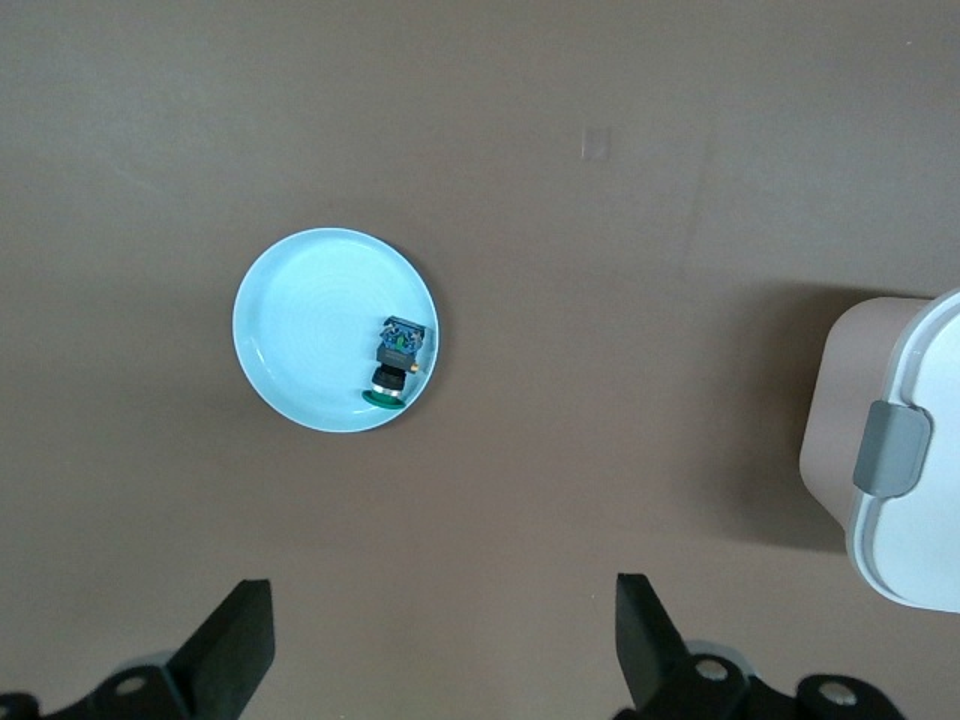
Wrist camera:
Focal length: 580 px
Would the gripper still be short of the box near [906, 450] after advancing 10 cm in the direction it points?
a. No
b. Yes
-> b. Yes
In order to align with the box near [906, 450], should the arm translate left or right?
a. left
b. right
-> b. right
